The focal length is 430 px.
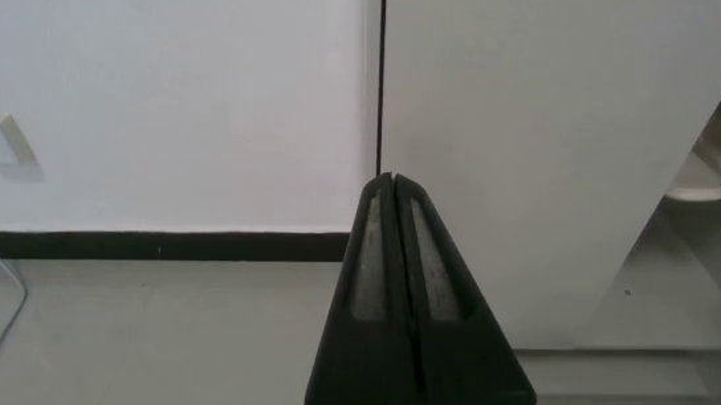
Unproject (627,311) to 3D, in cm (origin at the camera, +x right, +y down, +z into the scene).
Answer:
(41.1, 16.9, 66.4)

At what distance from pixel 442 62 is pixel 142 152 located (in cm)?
63.4

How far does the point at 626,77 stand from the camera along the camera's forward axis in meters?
0.345

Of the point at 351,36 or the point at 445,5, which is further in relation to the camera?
the point at 351,36

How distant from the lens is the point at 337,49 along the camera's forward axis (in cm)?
65.3

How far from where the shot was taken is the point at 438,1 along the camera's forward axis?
307mm

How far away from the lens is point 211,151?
77.2 centimetres

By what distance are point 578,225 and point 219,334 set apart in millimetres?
656

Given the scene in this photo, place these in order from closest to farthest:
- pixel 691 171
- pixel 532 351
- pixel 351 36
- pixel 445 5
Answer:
pixel 445 5, pixel 691 171, pixel 351 36, pixel 532 351

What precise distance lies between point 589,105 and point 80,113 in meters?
0.762

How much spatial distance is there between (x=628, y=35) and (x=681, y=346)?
1.721ft

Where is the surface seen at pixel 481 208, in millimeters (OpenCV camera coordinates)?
(121, 6, 433)

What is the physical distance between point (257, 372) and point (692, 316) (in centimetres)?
71.0

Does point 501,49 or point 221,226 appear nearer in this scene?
point 501,49

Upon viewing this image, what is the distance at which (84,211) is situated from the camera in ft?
2.835

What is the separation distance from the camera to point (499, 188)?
417 millimetres

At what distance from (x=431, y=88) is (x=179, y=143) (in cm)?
55.9

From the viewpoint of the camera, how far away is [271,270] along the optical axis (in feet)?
3.030

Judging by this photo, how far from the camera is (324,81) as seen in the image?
0.686 meters

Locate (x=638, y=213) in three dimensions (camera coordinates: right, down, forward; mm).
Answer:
(281, 12, 438)

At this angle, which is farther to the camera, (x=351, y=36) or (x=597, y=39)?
(x=351, y=36)

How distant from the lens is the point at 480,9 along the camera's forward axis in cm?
31.1

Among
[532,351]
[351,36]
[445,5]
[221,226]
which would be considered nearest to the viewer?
[445,5]
